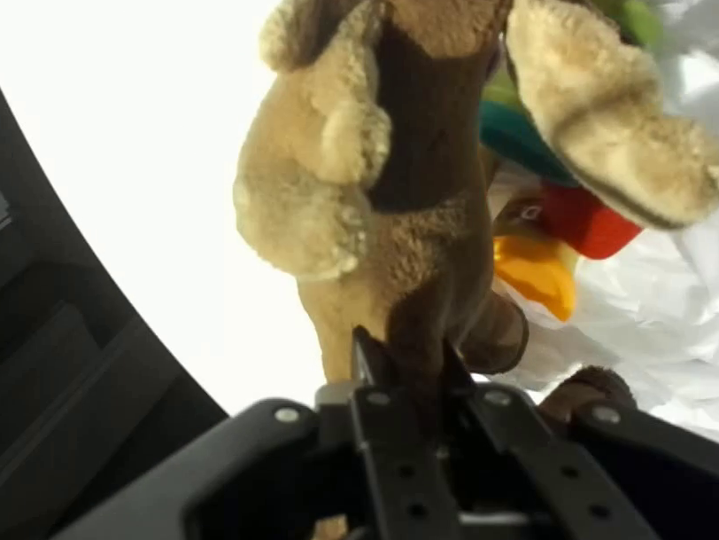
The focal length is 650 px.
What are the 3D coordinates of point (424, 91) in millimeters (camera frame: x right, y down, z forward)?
(13, -35, 132)

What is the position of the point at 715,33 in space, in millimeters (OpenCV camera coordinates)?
(112, -75, 223)

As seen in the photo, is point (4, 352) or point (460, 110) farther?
point (4, 352)

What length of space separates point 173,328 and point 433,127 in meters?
0.466

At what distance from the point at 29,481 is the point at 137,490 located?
3.672ft

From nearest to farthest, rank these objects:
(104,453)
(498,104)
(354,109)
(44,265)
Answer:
(354,109)
(498,104)
(104,453)
(44,265)

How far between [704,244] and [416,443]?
0.215 m

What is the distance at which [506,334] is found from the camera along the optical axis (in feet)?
0.905

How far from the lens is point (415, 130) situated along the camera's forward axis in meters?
0.135

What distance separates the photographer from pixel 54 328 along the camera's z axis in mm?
1733

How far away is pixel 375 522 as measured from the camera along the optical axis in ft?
0.287

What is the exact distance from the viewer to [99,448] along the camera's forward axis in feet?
3.794

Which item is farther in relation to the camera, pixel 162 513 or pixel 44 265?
pixel 44 265

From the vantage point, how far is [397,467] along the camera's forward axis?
0.324 ft

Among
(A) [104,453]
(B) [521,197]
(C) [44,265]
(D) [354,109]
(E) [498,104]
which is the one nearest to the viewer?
(D) [354,109]

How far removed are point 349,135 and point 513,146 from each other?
12.2 cm

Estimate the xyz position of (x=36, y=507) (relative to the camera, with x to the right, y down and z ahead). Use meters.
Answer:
(-0.556, 0.411, 1.059)

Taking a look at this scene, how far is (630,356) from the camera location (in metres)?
0.317

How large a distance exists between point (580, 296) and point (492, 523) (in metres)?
0.242

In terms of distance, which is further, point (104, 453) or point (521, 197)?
point (104, 453)

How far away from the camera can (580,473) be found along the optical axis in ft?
0.333

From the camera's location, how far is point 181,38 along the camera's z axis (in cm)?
34.1

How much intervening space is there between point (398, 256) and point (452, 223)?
0.044 feet
